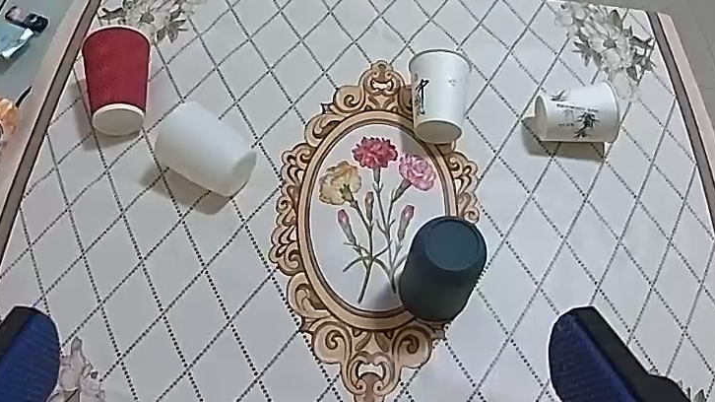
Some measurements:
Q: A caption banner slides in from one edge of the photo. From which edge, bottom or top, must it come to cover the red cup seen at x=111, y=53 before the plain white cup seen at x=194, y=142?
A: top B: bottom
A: A
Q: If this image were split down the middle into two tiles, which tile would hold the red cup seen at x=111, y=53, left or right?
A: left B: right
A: A
